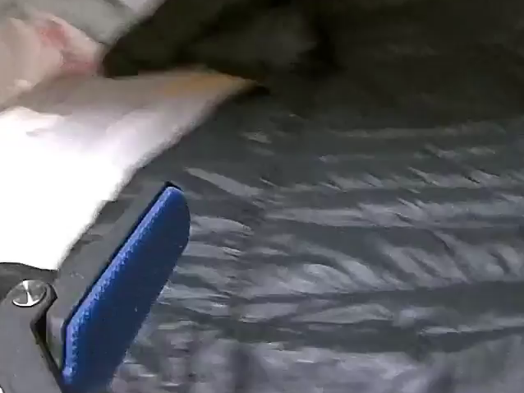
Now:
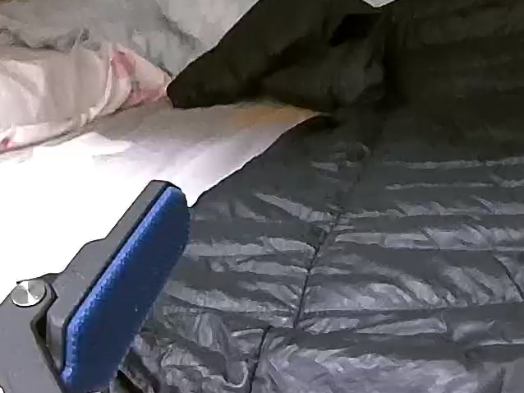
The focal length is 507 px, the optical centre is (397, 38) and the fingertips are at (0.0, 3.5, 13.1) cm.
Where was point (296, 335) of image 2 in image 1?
[232, 325]
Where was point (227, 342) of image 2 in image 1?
[160, 336]
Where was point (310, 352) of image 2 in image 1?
[248, 345]
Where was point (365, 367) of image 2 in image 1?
[306, 361]
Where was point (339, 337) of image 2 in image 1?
[277, 327]
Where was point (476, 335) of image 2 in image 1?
[421, 321]
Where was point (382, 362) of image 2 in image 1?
[324, 355]
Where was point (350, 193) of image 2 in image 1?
[282, 166]
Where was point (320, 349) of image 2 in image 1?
[258, 342]
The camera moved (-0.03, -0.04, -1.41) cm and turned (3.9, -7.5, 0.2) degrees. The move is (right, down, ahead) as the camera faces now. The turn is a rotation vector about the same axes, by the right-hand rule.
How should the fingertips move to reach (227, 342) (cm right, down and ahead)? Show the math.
In image 1: (160, 336)
Lens distortion: too large to triangulate
Depth ≈ 14.6 cm
Right of the camera ≈ -5.9 cm
Down from the camera ≈ 10.6 cm
From the fingertips = (right, down, depth) - fingertips = (-5.9, 10.6, 14.6) - (0.0, 3.5, 13.1) = (-5.9, 7.1, 1.5) cm
Between the fingers? no
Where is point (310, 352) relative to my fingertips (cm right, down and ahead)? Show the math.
In image 1: (248, 345)
Lens distortion: significant, but it mostly cancels in the depth
With the camera's turn undone = (248, 345) rotated by (-3.9, 7.5, -0.2) degrees = (314, 385)
Disparity in y = 385 - 352 = 33 px
Pixels from centre = 385 - 38 = 347 px
Depth = (focal length · move down - pixels from centre · move ahead) / disparity = (507 · (-0.04) - 347 · (-1.41)) / 33 = (-20.28 - (-489.27)) / 33 = 468.99 / 33 = 14.2 cm
Right of the camera ≈ -2.9 cm
Down from the camera ≈ 10.3 cm
From the fingertips = (right, down, depth) - fingertips = (-2.9, 10.3, 14.2) - (0.0, 3.5, 13.1) = (-2.9, 6.8, 1.1) cm
Between the fingers? no
